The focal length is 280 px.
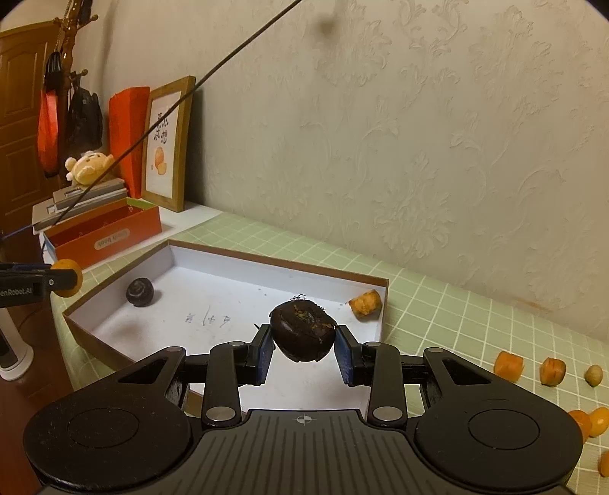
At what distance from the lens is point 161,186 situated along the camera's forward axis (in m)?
0.692

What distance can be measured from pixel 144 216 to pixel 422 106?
53.6 centimetres

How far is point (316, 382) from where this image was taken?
9.77 inches

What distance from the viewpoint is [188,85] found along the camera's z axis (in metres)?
0.544

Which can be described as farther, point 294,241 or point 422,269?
point 294,241

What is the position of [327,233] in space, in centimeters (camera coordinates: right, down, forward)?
(4.3, -5.6, 54.0)

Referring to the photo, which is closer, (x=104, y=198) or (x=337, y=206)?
(x=337, y=206)

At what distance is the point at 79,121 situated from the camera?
0.843 meters

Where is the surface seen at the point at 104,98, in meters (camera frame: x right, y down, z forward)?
(-1.006, -0.833, 0.985)

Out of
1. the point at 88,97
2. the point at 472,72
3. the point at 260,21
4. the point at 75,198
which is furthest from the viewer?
the point at 88,97

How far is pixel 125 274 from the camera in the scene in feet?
1.091

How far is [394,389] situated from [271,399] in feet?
0.628

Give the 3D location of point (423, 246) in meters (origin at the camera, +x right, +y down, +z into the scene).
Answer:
(0.194, -0.027, 0.436)

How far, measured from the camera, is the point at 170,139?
63.0 cm

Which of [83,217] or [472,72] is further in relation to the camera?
[83,217]

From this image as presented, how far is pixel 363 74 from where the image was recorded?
0.376 meters

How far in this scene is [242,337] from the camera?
0.297 meters

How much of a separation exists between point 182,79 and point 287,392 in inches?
28.09

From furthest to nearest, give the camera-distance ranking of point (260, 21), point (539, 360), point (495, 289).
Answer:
point (260, 21)
point (495, 289)
point (539, 360)

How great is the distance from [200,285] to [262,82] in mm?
413

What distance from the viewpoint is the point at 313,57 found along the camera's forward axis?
0.406 m

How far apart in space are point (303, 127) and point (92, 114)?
43.70 inches

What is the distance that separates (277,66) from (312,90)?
0.329ft
